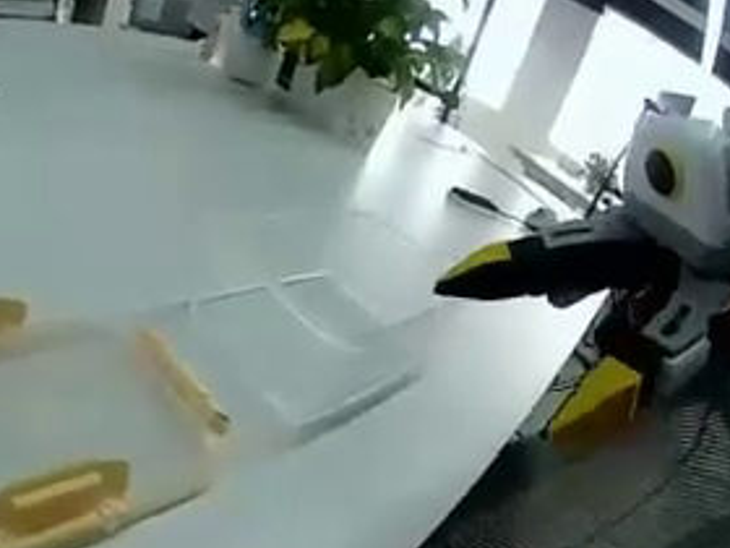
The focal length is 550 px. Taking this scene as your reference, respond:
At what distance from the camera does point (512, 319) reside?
0.57 meters

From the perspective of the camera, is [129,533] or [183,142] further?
[183,142]

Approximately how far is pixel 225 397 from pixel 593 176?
4.27 m

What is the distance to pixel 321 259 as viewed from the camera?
0.46 m

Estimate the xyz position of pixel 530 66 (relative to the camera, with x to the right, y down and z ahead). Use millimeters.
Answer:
(1803, -2054, 5155)

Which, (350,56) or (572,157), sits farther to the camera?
(572,157)

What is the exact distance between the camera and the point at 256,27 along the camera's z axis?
0.99 meters

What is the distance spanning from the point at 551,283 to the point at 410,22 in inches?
25.97

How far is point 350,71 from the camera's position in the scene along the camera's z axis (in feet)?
2.84

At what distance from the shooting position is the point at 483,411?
38.2cm

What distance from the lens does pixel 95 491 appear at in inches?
6.03

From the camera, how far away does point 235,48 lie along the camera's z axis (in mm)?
1022

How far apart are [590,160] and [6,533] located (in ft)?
15.18

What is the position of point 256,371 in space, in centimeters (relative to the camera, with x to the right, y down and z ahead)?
(-5.8, 5.3, 29.1)

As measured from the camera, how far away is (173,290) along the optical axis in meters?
0.32

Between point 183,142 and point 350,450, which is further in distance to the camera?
point 183,142

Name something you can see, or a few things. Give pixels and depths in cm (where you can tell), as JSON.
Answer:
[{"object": "potted plant", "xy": [350, 16], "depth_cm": 84.4}, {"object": "grey mesh chair", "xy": [647, 538]}]

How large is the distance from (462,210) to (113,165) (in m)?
0.58
